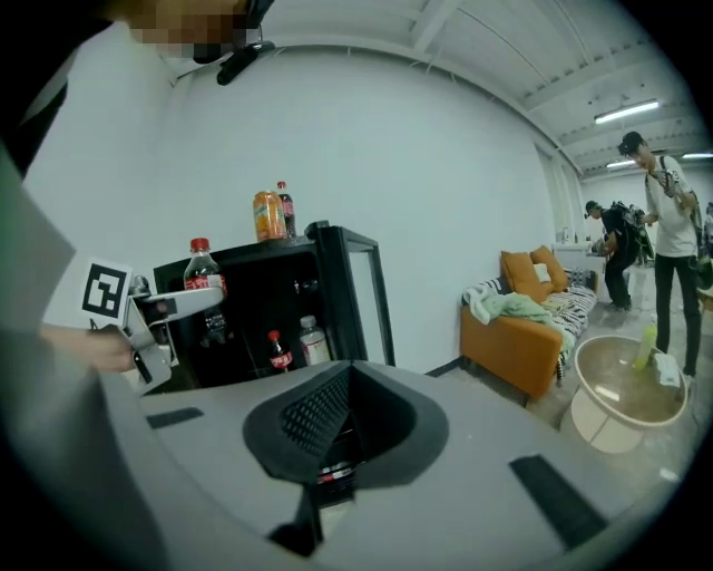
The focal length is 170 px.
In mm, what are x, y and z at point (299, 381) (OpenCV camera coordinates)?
(-29, 53, 78)

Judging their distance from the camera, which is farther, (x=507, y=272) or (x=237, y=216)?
(x=507, y=272)

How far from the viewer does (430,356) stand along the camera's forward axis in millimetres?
1090

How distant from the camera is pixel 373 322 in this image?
649 millimetres

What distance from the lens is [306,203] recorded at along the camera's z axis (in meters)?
0.812

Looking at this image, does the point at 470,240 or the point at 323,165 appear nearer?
the point at 323,165

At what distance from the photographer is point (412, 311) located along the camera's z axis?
101.4 cm

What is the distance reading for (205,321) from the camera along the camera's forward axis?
0.625ft

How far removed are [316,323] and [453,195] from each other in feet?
3.970

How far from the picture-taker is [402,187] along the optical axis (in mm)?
918

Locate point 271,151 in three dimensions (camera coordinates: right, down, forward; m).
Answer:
(-0.456, -0.714, 0.734)

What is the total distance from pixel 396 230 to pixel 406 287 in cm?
34.1

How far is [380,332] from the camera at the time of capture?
2.180 feet

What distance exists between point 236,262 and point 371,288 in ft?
1.531

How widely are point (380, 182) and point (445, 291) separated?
808 millimetres

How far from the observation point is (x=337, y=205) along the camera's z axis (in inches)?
33.39

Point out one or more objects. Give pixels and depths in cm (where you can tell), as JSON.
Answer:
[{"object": "small red-capped cola bottle", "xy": [275, 349], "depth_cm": 41.2}, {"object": "orange drink bottle", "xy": [266, 216], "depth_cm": 31.3}, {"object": "open black fridge", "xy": [252, 292], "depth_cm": 54.1}, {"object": "orange sofa", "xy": [535, 329]}, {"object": "clear bottle", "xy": [312, 338]}]

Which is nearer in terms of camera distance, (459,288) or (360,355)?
(360,355)
